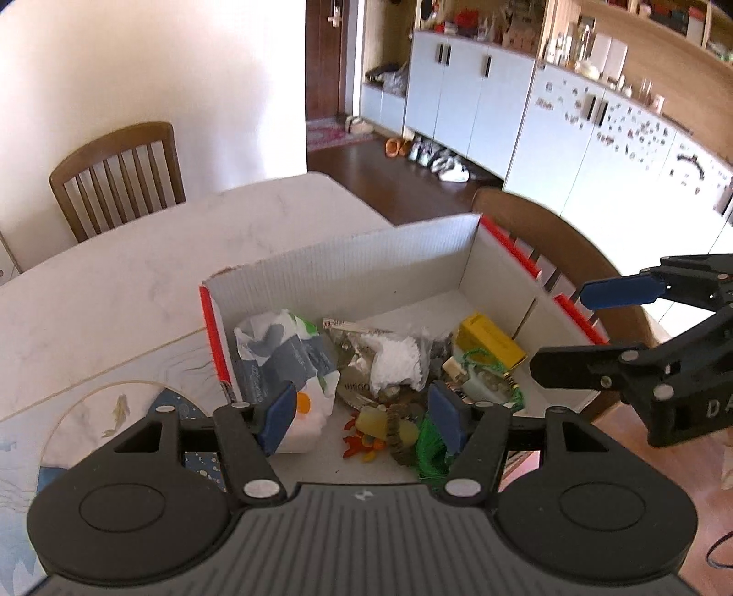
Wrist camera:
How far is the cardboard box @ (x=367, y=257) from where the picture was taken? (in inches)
12.3 in
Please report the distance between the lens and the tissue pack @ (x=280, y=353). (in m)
0.260 m
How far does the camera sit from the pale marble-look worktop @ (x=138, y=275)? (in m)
0.400 m
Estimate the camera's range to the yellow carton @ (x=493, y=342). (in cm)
32.0 cm
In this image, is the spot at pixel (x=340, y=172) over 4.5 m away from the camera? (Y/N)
N
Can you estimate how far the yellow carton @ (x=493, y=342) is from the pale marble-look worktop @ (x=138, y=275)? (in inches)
17.8 in
